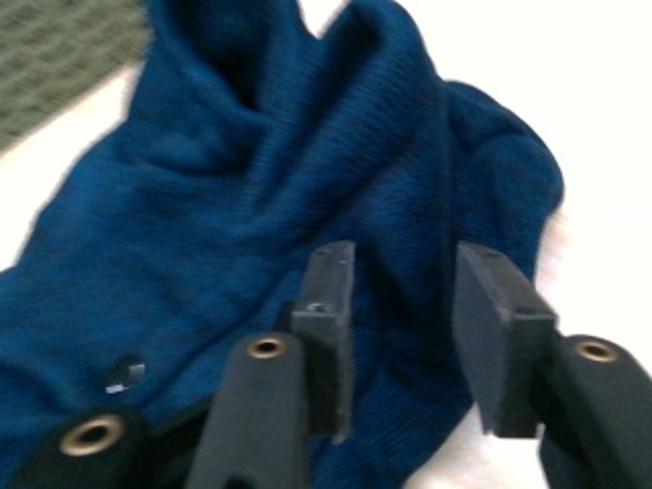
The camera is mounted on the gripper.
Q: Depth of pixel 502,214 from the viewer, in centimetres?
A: 16.0 cm
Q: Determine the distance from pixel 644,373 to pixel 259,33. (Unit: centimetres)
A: 17.6 cm
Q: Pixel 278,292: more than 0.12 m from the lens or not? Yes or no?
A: yes
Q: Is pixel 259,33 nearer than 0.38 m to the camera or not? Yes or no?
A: yes
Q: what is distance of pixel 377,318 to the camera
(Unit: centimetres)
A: 13.9 cm
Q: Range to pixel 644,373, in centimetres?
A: 5.9 cm
